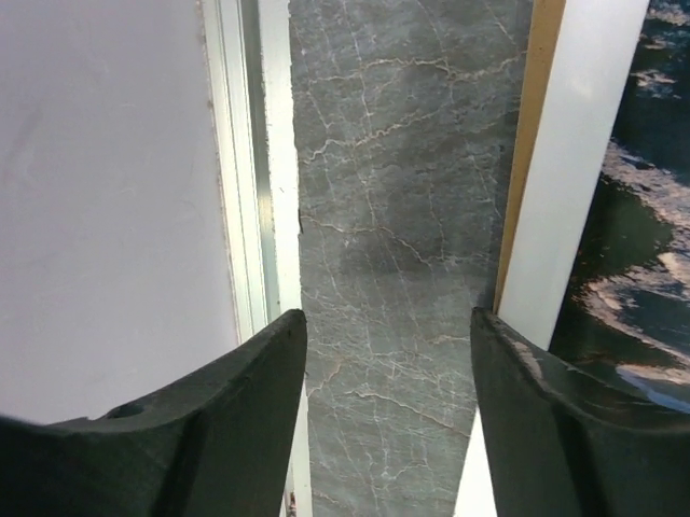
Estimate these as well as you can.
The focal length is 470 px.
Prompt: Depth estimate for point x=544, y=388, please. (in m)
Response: I'd estimate 0.080m.

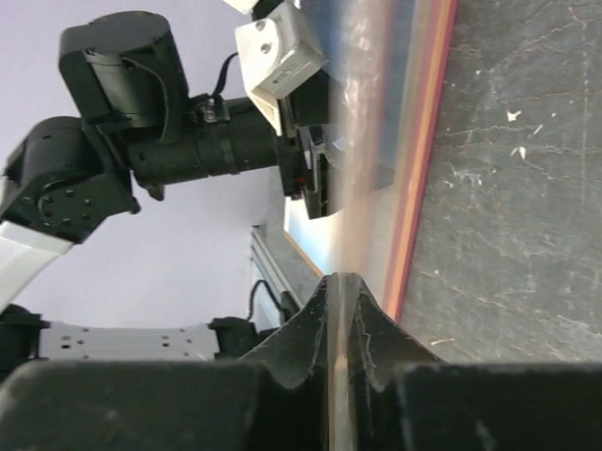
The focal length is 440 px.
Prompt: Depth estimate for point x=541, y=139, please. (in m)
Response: I'd estimate 0.253m.

